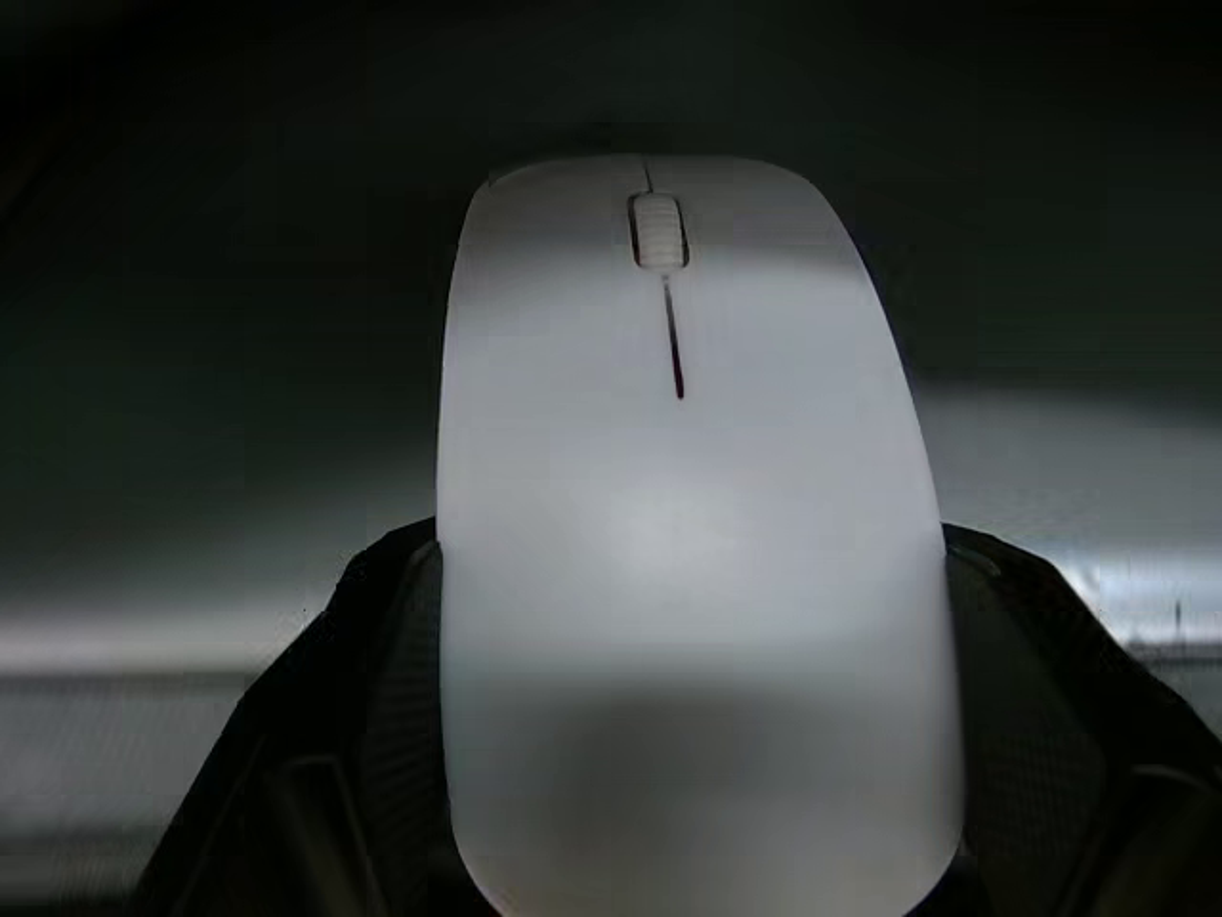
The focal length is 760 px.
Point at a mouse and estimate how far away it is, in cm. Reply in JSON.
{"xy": [697, 650], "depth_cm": 7.6}
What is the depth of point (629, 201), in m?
0.107
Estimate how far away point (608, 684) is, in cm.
7.5
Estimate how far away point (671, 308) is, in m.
0.095
